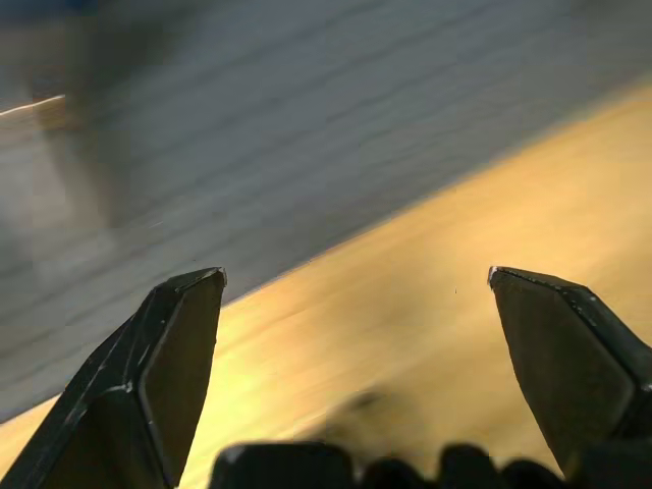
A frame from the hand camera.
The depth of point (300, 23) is 0.182 metres.
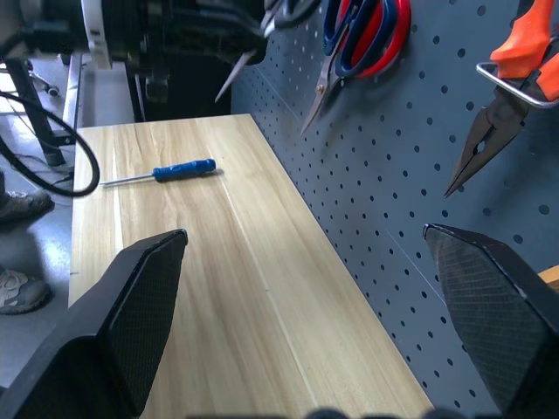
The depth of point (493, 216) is 0.220 metres.
